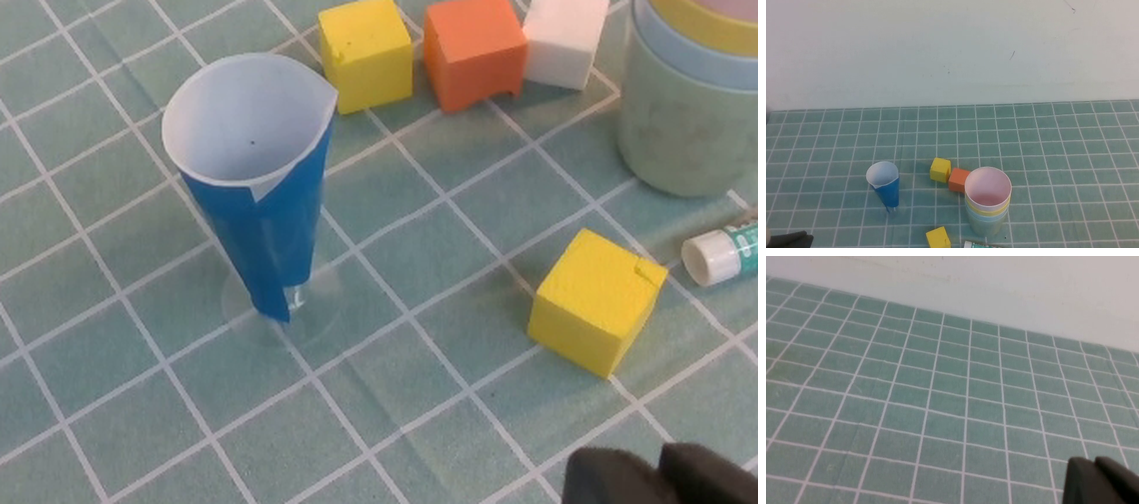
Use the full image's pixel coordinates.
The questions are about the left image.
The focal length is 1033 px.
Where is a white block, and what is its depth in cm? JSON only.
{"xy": [566, 33], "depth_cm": 45.8}
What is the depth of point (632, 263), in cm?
38.9
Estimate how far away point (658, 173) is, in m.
0.432
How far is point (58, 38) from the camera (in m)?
0.536
